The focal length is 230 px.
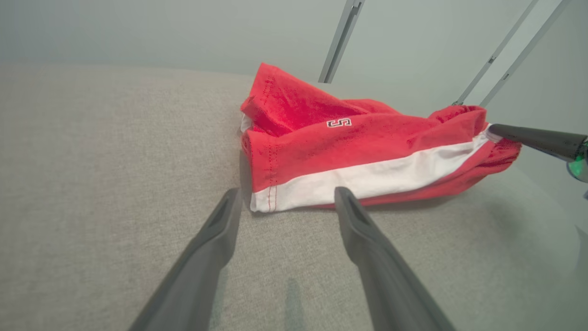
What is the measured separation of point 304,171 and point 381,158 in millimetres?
74

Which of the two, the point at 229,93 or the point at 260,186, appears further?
the point at 229,93

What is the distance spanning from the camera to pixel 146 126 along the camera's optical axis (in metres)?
0.208

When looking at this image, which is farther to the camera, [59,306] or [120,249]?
[120,249]

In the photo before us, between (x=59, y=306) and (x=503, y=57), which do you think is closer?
(x=59, y=306)

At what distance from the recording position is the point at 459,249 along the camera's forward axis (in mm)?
232

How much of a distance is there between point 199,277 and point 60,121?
0.218m

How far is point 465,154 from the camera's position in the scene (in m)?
0.229

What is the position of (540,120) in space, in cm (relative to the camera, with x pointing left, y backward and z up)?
(-109.7, -99.7, 19.9)

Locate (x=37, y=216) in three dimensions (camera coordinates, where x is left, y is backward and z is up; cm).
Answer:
(14.9, -12.6, -3.0)

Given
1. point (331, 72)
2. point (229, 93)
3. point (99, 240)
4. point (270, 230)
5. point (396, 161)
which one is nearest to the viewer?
point (99, 240)

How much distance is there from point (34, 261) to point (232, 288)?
0.104 meters

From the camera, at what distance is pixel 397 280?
62 mm

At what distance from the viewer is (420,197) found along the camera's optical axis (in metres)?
0.220

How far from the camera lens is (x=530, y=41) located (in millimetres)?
1018

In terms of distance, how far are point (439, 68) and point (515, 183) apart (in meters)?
0.854

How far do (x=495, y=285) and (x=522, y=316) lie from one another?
32mm

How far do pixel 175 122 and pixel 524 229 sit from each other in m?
0.449

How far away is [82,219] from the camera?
13.3 centimetres

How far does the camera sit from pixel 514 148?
9.18 inches

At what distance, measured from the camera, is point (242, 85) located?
345 millimetres

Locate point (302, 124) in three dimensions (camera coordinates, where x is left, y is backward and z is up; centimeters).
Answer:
(-0.8, -23.4, 4.1)

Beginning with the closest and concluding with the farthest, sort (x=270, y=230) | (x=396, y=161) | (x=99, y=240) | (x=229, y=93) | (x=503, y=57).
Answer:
(x=99, y=240)
(x=270, y=230)
(x=396, y=161)
(x=229, y=93)
(x=503, y=57)
